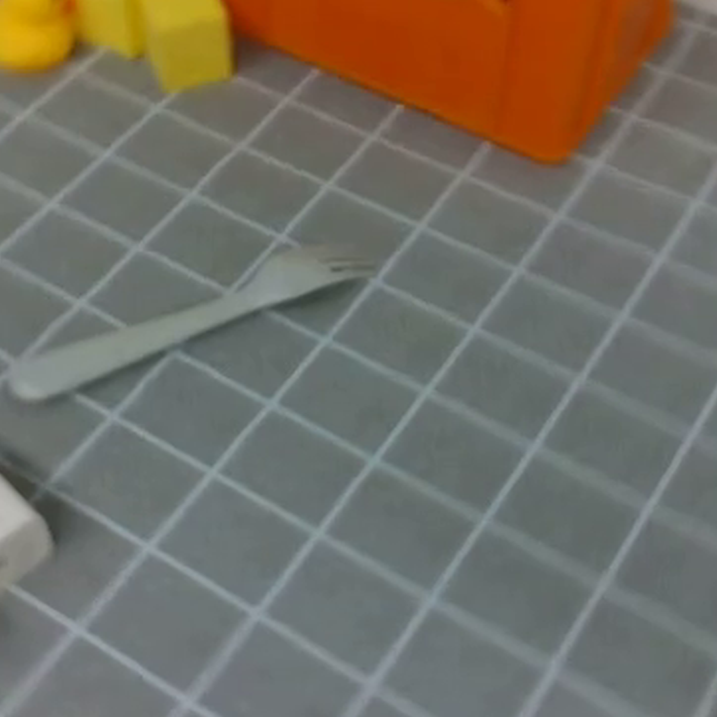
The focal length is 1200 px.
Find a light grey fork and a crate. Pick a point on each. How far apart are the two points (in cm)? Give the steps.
Light grey fork: at (300, 272), depth ≈ 51.0 cm
Crate: at (506, 34), depth ≈ 52.0 cm
Gap across the image ≈ 13.6 cm
Depth gap = 52.0 − 51.0 = 1.0 cm
Straight-line distance = √(gap across the image² + depth gap²) = √(13.6² + 1.0²) = 13.6 cm
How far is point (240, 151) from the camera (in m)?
0.56
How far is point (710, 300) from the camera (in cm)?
51.3
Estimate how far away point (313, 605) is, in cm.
42.8
